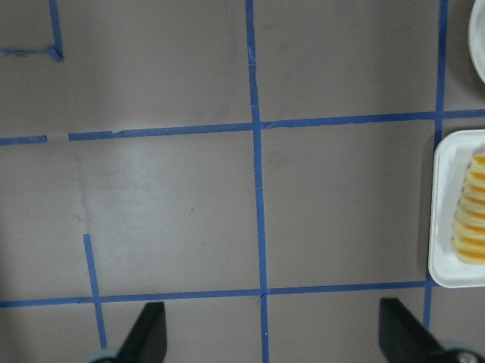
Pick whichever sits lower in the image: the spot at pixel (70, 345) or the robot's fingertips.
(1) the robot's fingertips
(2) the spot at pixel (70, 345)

2

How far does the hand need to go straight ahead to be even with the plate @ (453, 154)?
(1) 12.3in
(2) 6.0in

1

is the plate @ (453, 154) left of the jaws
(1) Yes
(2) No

2

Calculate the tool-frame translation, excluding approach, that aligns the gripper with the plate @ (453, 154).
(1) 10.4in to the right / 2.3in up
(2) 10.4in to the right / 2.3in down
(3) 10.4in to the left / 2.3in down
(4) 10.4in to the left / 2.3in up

1

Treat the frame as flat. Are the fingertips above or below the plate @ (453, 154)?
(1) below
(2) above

1

